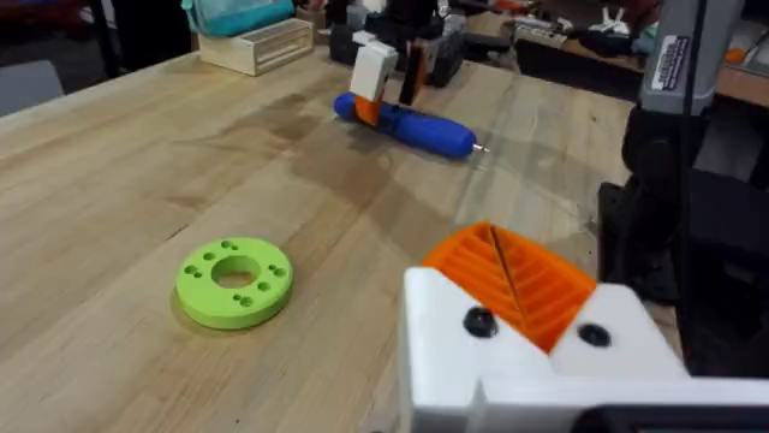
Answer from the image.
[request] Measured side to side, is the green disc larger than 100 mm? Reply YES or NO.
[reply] NO.
